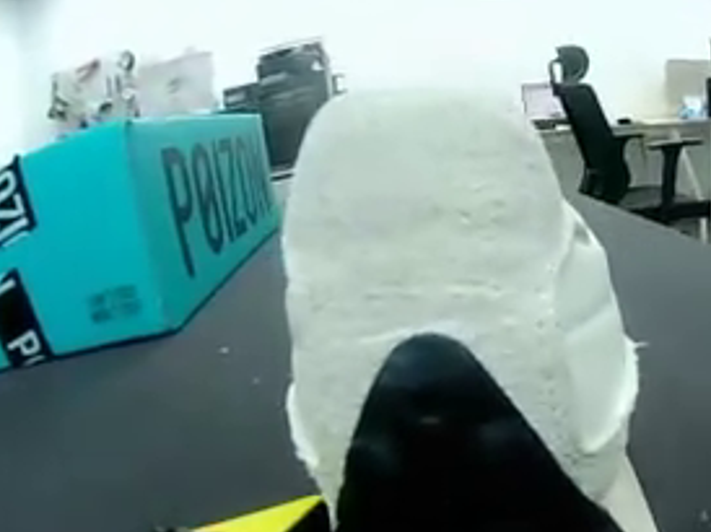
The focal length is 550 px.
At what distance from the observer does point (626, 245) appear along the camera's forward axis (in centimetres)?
38.6

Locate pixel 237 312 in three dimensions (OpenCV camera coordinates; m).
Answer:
(-0.091, 0.033, 0.410)

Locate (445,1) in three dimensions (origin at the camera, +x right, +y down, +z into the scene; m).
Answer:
(0.419, -1.531, 2.882)

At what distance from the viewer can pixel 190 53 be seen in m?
2.764

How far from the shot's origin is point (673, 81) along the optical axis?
2818 mm

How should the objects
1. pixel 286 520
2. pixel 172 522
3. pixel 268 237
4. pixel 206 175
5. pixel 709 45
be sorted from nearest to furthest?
1. pixel 286 520
2. pixel 172 522
3. pixel 206 175
4. pixel 268 237
5. pixel 709 45

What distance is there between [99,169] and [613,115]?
10.534 feet

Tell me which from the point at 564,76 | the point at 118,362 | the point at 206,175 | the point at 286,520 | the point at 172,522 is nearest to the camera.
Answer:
the point at 286,520

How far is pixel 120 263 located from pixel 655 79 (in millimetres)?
3372

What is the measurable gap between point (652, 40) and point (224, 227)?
3.250 m

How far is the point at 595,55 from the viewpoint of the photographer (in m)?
2.877

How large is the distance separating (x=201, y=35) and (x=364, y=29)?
3.249ft

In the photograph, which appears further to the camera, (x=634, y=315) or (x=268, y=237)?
(x=268, y=237)

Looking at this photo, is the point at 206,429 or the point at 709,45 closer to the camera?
the point at 206,429

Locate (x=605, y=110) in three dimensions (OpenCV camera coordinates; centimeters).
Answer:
(144.1, -97.2, 294.7)

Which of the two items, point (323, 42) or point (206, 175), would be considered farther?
point (323, 42)

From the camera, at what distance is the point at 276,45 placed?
118.38 inches

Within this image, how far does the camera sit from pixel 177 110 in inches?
111.48

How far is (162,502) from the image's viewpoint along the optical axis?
19.2cm

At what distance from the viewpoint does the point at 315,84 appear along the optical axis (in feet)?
8.913

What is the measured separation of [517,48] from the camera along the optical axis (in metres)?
2.913

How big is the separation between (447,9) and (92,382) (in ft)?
10.022

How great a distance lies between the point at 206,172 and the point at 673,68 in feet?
10.729
